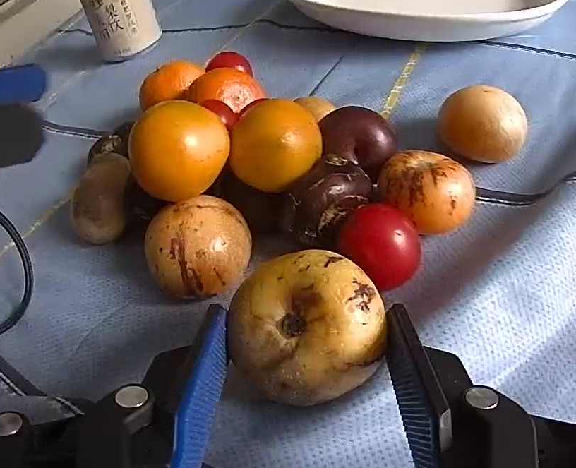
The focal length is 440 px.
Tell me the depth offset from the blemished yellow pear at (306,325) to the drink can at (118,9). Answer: About 22.5 centimetres.
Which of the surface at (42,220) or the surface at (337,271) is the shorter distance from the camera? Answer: The surface at (337,271) is nearer the lens.
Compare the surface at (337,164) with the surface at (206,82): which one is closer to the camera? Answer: The surface at (337,164) is in front.
